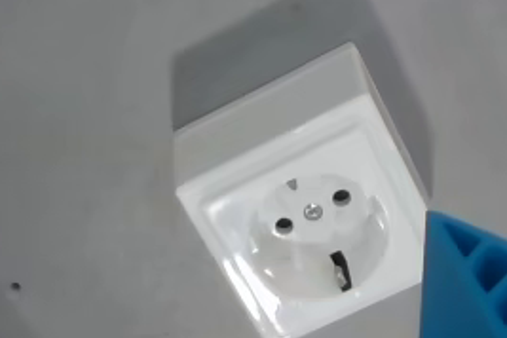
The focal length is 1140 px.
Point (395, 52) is 0 mm above the tabletop.
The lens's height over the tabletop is 343 mm.
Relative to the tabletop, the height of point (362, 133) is 49 mm.
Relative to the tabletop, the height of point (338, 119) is 46 mm.
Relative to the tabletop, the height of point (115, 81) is 0 mm.
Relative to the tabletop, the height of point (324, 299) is 47 mm.
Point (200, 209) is 47 mm above the tabletop.
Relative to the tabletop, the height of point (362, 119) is 47 mm.
